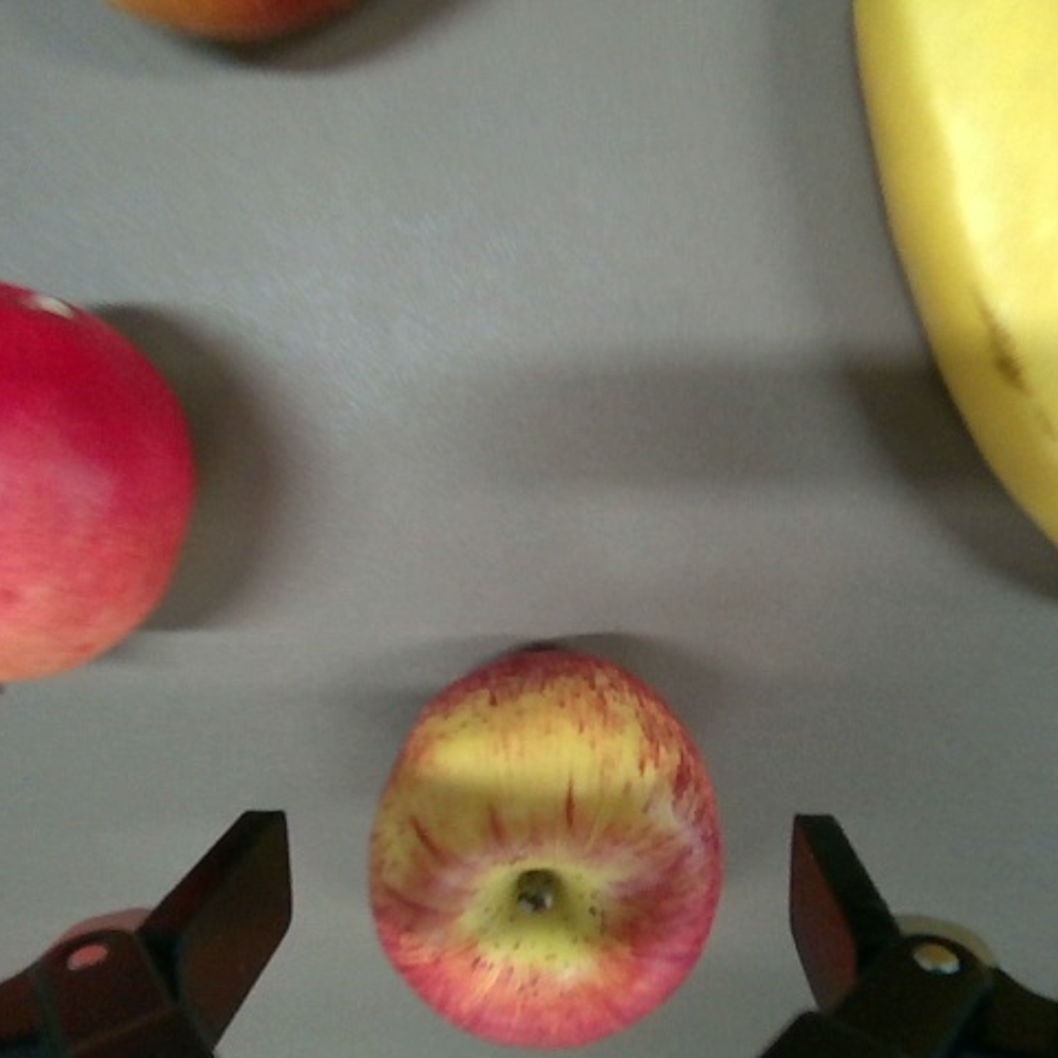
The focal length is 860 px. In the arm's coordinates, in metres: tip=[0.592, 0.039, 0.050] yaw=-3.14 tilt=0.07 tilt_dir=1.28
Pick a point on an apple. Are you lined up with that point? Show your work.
Apple: at (549, 858)
Spot straight below the gripper: (539, 861)
Error right in the image ~ 0.002 m
Error up in the image ~ 0.004 m
Image right, in the arm's axes = (cos(yaw), sin(yaw)) = (cos(-3.14), sin(-3.14)) = (-1.000, -0.002)
Image up, in the arm's axes = (-sin(yaw), cos(yaw)) = (0.002, -1.000)
Move = error right * image right + error up * image up = 0.002 * (-1.000, -0.002) + 0.004 * (0.002, -1.000) = (-0.002, -0.004) m
New position = tip + move = (0.592, 0.039) + (-0.002, -0.004) = (0.590, 0.035) m
Length of the move = sqrt((-0.002)**2 + (-0.004)**2) = 0.004 m
Lined up (within 0.02 m)? 0.004 < 0.02, so yes
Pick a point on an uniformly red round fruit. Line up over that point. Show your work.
Uniformly red round fruit: at (36, 439)
Spot straight below the gripper: (539, 861)
Error right in the image ~ -0.083 m
Error up in the image ~ 0.083 m
Image right, in the arm's axes = (cos(yaw), sin(yaw)) = (cos(-3.14), sin(-3.14)) = (-1.000, -0.002)
Image up, in the arm's axes = (-sin(yaw), cos(yaw)) = (0.002, -1.000)
Move = error right * image right + error up * image up = -0.083 * (-1.000, -0.002) + 0.083 * (0.002, -1.000) = (0.083, -0.083) m
New position = tip + move = (0.592, 0.039) + (0.083, -0.083) = (0.675, -0.044) m
Length of the move = sqrt(0.083**2 + (-0.083)**2) = 0.117 m
Lined up to begin with (within 0.02 m)? 0.117 >= 0.02, so no
